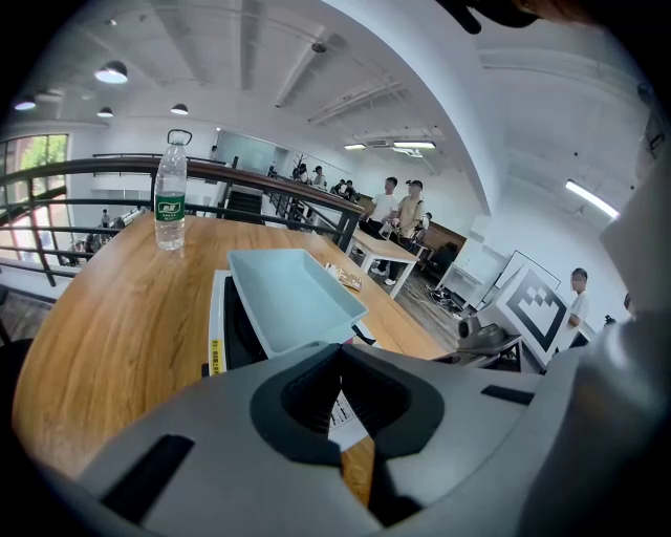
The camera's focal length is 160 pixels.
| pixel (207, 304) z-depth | 27.5 centimeters |
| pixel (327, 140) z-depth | 482.2 centimeters |
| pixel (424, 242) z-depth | 425.2 centimeters |
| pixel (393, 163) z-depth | 473.1 centimeters |
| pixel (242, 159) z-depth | 429.5 centimeters |
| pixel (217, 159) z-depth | 391.7 centimeters |
